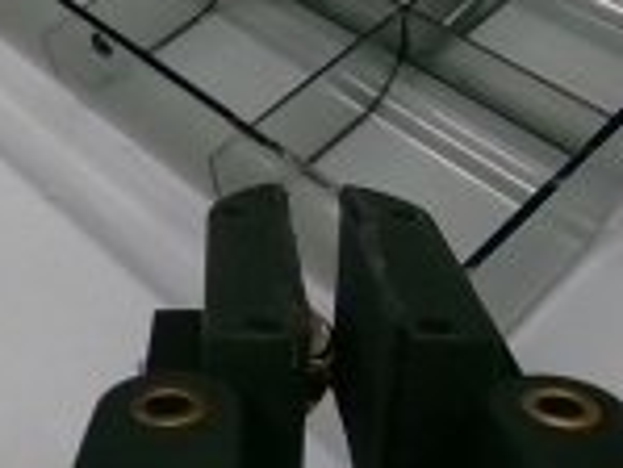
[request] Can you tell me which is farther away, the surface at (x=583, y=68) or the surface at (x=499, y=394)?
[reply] surface at (x=583, y=68)
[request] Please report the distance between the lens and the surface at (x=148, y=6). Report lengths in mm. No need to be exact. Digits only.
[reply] 229
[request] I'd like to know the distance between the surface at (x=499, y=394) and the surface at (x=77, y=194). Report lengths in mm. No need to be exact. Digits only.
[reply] 159
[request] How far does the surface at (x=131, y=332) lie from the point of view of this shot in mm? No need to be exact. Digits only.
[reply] 190
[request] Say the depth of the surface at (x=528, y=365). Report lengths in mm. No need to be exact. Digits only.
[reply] 182
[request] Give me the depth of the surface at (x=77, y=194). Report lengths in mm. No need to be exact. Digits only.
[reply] 214
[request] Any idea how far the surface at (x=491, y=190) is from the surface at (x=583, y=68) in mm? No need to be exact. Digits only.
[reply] 46
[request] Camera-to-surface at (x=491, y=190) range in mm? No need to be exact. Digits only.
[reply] 204
